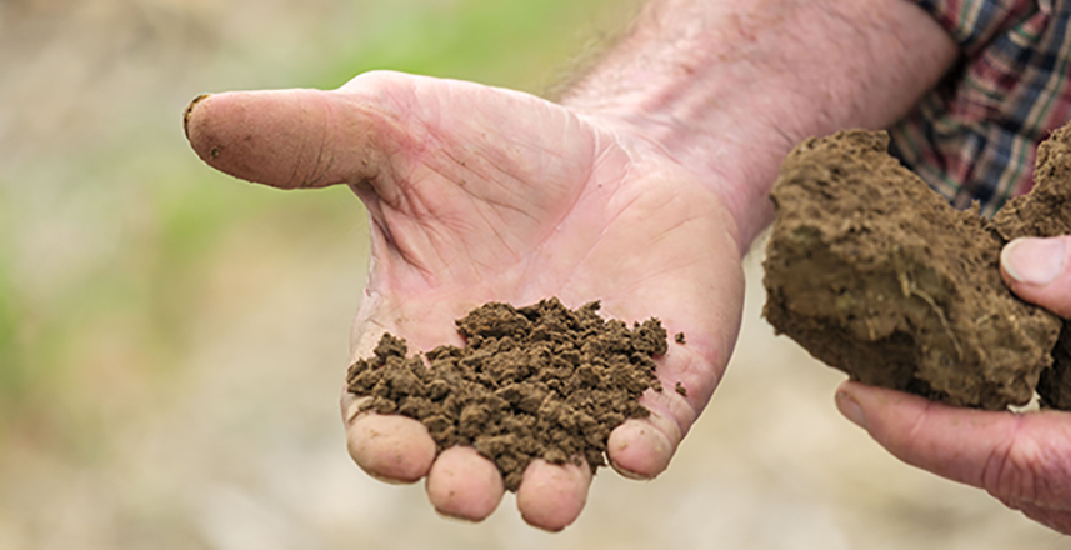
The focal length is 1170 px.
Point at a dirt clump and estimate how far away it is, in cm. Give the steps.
Location: (519, 384)
Endpoints: (351, 391), (654, 374)
Apparent size = sqrt((654 - 351)^2 + (391 - 374)^2) = 303 px
True size ≈ 7.2 cm
Depth = focal length * true size / apparent size = 1170 * 7.2 / 303 = 27.8 cm
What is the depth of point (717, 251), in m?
0.330
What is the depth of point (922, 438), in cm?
26.4
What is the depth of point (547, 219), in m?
0.334
